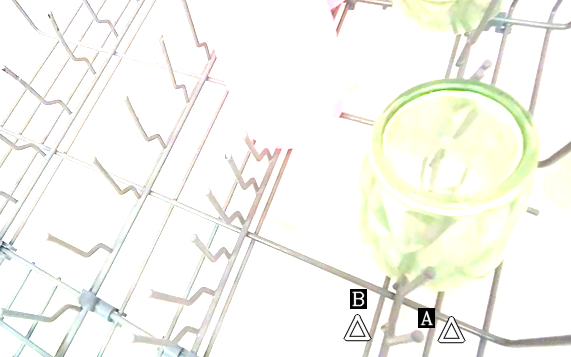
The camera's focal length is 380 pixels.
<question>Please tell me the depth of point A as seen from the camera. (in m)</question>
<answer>Estimated at 0.284 m.</answer>
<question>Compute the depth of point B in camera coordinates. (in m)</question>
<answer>Maybe 0.282 m.</answer>
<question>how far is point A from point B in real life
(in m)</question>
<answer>It's about 0.059 m.</answer>
